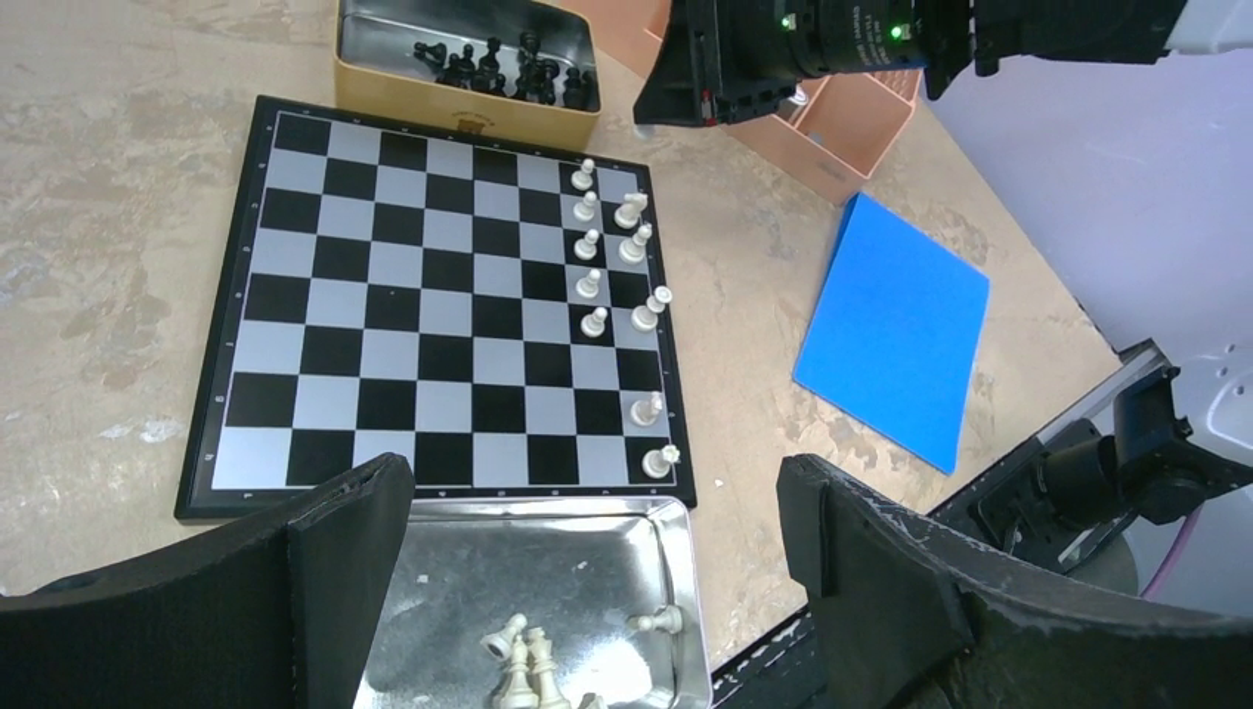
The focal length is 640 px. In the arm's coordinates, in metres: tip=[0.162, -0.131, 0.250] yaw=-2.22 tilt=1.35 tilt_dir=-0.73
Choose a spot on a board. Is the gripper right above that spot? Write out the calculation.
Board: pixel (402, 346)
Going straight down, the gripper lands at: (469, 603)
Offset right in the image ≈ -0.059 m
Offset up in the image ≈ 0.141 m
Image right, in the arm's axes = (cos(yaw), sin(yaw)) = (cos(-2.22), sin(-2.22)) = (-0.605, -0.797)
Image up, in the arm's axes = (-sin(yaw), cos(yaw)) = (0.797, -0.605)
Move = offset right · image right + offset up · image up = -0.059 · (-0.605, -0.797) + 0.141 · (0.797, -0.605) = (0.148, -0.038) m
Target = tip + move = (0.162, -0.131) + (0.148, -0.038) = (0.310, -0.169) m
Distance to move = √(0.148² + (-0.038)²) = 0.153 m
Lined up (within 0.02 m)? 0.153 ≥ 0.02, so no
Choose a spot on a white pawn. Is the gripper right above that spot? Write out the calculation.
White pawn: pixel (646, 313)
Going straight down, the gripper lands at: (469, 603)
Offset right in the image ≈ 0.095 m
Offset up in the image ≈ 0.194 m
Image right, in the arm's axes = (cos(yaw), sin(yaw)) = (cos(-2.22), sin(-2.22)) = (-0.605, -0.797)
Image up, in the arm's axes = (-sin(yaw), cos(yaw)) = (0.797, -0.605)
Move = offset right · image right + offset up · image up = 0.095 · (-0.605, -0.797) + 0.194 · (0.797, -0.605) = (0.097, -0.193) m
Target = tip + move = (0.162, -0.131) + (0.097, -0.193) = (0.259, -0.324) m
Distance to move = √(0.097² + (-0.193)²) = 0.216 m
Lined up (within 0.02 m)? 0.216 ≥ 0.02, so no
